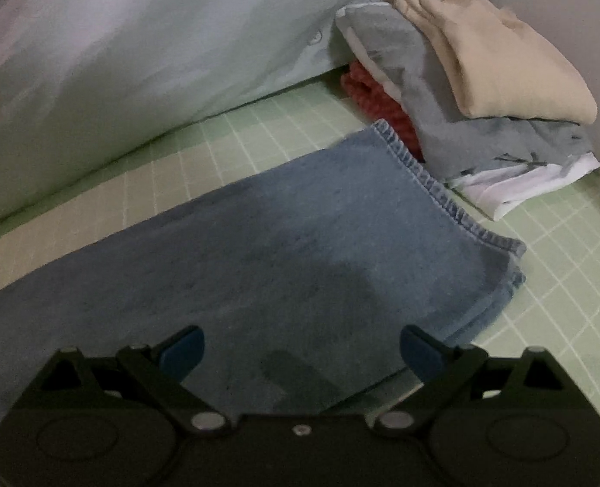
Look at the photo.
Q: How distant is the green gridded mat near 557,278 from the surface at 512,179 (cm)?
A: The distance is about 10.6 centimetres.
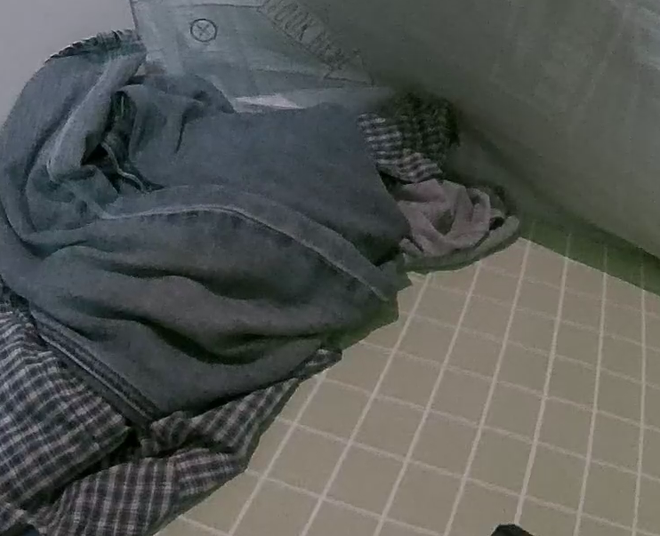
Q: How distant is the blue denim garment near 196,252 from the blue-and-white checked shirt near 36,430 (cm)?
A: The distance is about 16.3 centimetres.
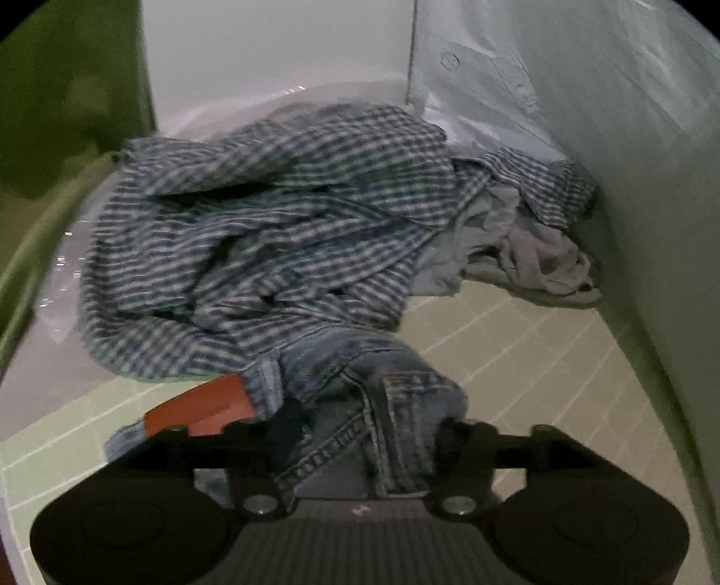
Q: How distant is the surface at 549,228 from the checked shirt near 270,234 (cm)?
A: The distance is about 29.8 centimetres.
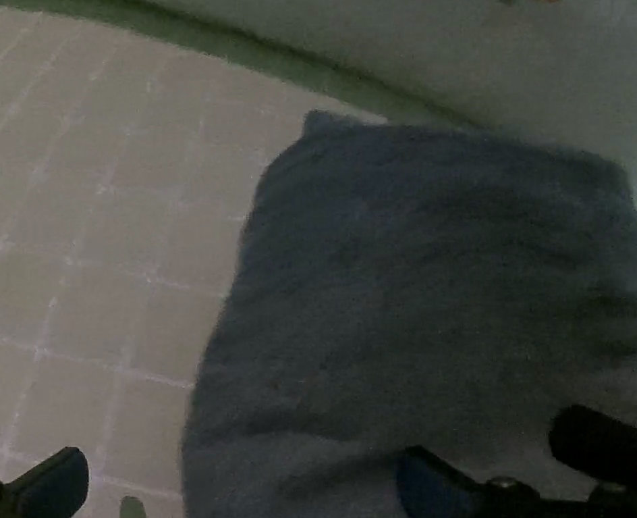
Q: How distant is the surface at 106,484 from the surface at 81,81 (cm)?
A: The distance is about 24.4 centimetres.
